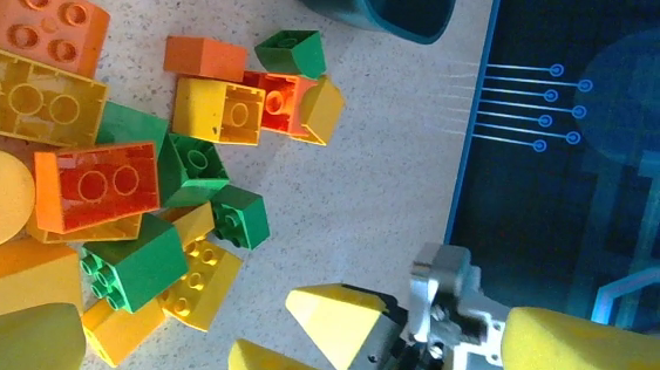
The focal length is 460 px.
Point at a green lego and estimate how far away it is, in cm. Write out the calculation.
Location: (129, 272)
Endpoints: (91, 286), (181, 243)
Size in pixels = √((181 - 91)² + (286 - 243)²) = 100 px
Real size ≈ 4.9 cm
Depth = focal length · real size / size in pixels = 460 · 4.9 / 100 = 22.5 cm
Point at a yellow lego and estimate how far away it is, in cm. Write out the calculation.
Location: (216, 111)
Endpoints: (174, 105), (260, 117)
Size in pixels = √((260 - 174)² + (117 - 105)²) = 87 px
Real size ≈ 4.8 cm
Depth = focal length · real size / size in pixels = 460 · 4.8 / 87 = 25.4 cm
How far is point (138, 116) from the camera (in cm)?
22.8
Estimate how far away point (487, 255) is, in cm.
70.1
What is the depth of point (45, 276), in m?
0.190
